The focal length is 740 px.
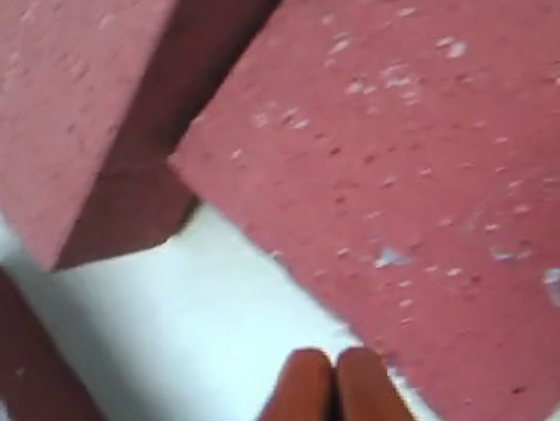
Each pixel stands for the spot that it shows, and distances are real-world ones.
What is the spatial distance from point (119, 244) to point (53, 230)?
0.93 inches

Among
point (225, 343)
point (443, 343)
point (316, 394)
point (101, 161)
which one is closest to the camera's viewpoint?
point (316, 394)

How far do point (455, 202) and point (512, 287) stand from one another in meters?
0.025

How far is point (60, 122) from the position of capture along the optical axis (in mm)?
209

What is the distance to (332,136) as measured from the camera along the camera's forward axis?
0.192 m

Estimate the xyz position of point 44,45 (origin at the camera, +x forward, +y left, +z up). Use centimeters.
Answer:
(20.9, 6.5, 4.5)

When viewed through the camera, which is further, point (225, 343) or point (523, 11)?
point (225, 343)

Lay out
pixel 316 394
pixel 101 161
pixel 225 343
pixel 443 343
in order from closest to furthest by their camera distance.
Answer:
pixel 316 394
pixel 443 343
pixel 101 161
pixel 225 343

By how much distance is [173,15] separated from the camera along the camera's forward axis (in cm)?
18.1

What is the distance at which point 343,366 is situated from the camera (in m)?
0.107

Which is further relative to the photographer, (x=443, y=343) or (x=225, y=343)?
(x=225, y=343)

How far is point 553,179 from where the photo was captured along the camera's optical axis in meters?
0.171

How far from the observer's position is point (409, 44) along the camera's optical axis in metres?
0.187

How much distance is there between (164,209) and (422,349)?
98 millimetres

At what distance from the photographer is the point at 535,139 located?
173 millimetres

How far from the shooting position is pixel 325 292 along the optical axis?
18.9 centimetres

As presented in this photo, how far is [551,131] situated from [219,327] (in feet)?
0.428

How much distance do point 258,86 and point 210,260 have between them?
0.252 ft

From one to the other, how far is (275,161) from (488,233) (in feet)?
0.194

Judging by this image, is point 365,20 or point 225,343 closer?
point 365,20

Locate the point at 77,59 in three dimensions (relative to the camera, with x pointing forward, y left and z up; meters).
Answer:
(0.202, 0.054, 0.040)

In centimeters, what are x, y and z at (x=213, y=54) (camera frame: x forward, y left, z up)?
(19.9, 1.8, 4.1)

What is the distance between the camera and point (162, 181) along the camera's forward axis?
0.223 meters
